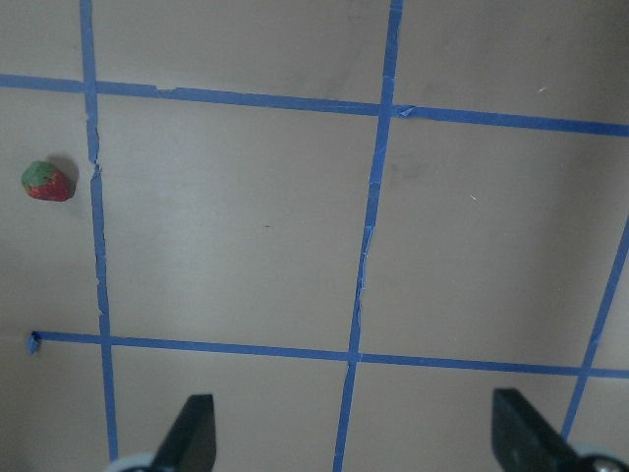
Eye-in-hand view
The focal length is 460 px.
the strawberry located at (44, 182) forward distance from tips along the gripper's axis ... 21.4 cm
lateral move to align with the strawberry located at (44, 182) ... left 23.3 cm
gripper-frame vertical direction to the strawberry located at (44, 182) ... up
